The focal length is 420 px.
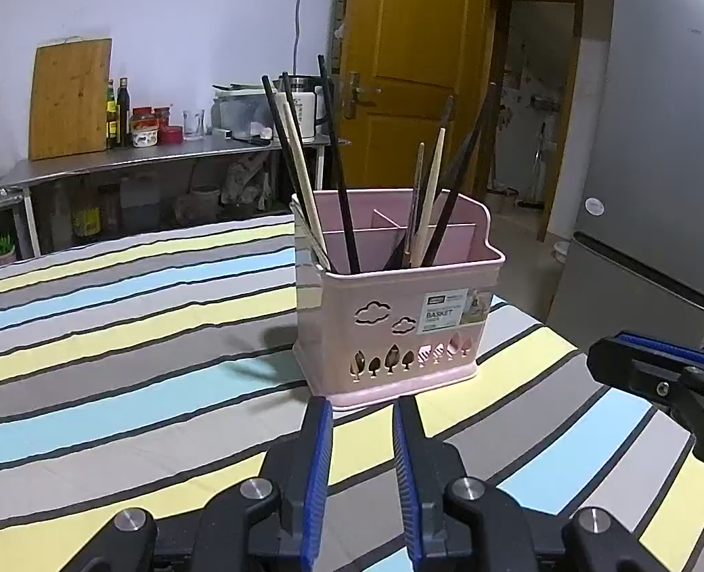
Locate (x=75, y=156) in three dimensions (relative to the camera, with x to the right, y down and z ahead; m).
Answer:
(-0.985, -0.469, 1.189)

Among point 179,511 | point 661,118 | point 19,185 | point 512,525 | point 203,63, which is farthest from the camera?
point 203,63

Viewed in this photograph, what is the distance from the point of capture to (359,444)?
0.272 metres

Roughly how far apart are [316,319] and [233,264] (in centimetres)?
26.4

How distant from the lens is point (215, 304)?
0.422 m

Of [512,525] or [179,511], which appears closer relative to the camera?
[512,525]

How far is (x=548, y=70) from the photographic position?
309.6cm

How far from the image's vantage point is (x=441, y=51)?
5.389 feet

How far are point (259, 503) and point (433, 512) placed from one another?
3.4 cm

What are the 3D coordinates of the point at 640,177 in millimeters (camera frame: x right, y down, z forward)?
(742, -290, 860)

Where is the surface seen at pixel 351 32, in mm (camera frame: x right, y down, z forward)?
(-9, -971, 1377)

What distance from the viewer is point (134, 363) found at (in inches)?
12.71

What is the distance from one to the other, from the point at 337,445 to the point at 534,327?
0.851 ft

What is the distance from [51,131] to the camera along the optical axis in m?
1.157

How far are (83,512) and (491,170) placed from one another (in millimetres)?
3810

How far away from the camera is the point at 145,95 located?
1.365 m

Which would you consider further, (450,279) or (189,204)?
(189,204)

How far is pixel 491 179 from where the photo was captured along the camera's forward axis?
11.660 feet

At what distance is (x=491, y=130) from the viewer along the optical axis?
330.2cm

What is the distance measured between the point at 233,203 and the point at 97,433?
148.1 centimetres

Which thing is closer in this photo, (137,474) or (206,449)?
(137,474)

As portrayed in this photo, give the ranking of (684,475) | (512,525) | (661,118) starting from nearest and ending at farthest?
(512,525)
(684,475)
(661,118)

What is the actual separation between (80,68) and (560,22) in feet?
10.742
